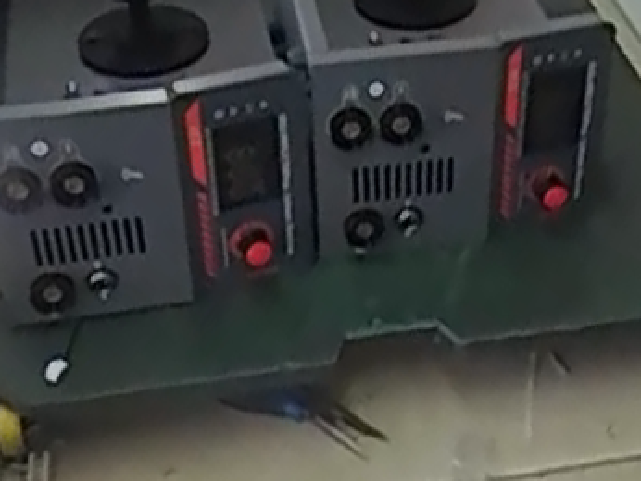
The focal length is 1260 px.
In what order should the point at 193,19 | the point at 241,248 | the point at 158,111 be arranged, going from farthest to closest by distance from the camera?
the point at 193,19 > the point at 241,248 > the point at 158,111

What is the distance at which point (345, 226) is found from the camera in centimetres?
93.7

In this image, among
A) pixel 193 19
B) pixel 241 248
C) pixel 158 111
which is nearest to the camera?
pixel 158 111

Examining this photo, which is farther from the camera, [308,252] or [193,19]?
[193,19]

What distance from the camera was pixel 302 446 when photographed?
3.079 ft

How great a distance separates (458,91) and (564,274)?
0.162 metres

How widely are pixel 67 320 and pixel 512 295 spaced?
32.4 cm

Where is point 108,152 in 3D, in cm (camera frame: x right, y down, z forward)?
(-14.0, -5.8, 84.3)

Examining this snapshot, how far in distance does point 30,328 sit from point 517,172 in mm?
371

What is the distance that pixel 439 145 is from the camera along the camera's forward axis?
905 mm

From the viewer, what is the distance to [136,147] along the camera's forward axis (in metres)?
0.846

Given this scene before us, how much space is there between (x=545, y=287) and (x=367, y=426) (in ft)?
0.549

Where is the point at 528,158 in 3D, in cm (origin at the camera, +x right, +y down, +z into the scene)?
(15.5, -6.1, 93.2)

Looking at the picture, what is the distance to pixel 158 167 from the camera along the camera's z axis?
857 mm

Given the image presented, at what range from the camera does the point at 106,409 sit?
3.166ft

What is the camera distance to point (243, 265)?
91.9 centimetres

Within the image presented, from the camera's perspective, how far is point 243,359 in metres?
0.891

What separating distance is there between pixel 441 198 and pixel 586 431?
0.206 m

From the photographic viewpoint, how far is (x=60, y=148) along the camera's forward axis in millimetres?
833

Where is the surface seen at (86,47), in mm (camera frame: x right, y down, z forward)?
(-187, -155, 1017)

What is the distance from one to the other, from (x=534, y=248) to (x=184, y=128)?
0.276 m

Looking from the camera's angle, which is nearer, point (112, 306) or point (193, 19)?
point (112, 306)
